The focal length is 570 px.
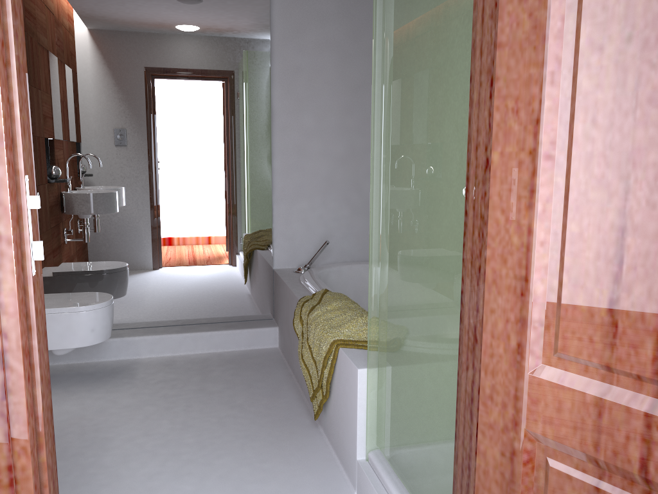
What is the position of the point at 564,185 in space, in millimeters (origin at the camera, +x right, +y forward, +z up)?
(332, 803, 86)

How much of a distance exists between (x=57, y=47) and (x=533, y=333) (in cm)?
309

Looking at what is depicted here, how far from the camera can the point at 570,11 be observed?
77 centimetres

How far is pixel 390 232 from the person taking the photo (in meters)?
1.73

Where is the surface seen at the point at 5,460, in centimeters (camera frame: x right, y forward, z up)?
(-44, 77, -29)

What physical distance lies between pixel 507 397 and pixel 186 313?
283 centimetres

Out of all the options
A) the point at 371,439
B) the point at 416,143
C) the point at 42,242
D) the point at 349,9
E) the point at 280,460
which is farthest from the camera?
the point at 349,9

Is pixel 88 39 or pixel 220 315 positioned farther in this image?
pixel 220 315

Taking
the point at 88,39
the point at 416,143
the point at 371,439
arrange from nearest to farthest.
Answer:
the point at 416,143 → the point at 371,439 → the point at 88,39

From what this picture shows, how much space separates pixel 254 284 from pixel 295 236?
1.30 feet

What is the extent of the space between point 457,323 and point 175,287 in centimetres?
244

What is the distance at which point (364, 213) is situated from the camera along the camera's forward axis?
3690 mm

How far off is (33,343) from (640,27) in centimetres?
89

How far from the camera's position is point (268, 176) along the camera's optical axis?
3475 millimetres

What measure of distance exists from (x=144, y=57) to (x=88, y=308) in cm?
144

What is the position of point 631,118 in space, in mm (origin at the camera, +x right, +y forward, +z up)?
(383, 722, 162)

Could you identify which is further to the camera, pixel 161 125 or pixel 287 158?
pixel 287 158

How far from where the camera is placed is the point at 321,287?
9.61 ft

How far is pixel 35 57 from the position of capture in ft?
10.0

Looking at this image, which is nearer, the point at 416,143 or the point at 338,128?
the point at 416,143

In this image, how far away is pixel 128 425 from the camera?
2.46m

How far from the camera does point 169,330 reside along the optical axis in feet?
11.1

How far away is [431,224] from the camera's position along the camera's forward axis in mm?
1449
